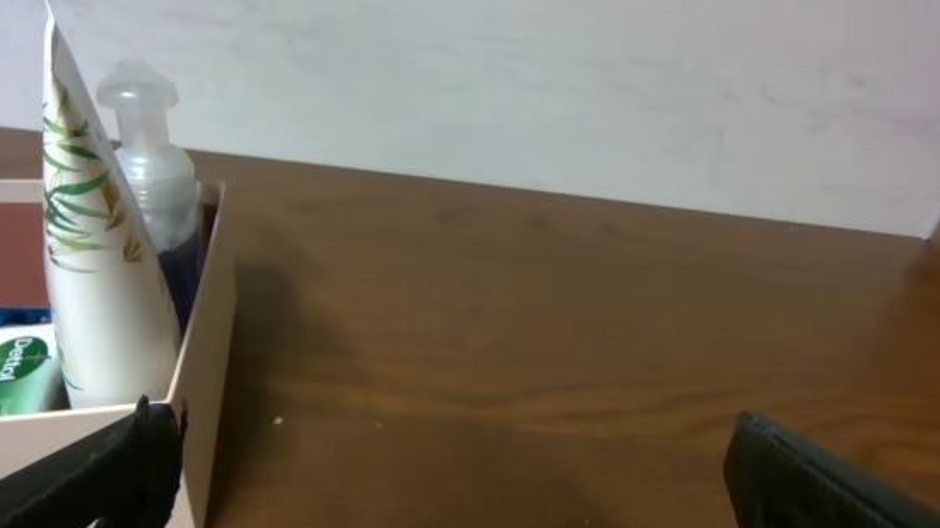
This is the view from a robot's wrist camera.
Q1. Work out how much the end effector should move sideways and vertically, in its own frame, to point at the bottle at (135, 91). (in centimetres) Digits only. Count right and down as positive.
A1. [-15.3, -3.1]

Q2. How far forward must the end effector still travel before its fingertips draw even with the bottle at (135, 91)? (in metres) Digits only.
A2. 0.199

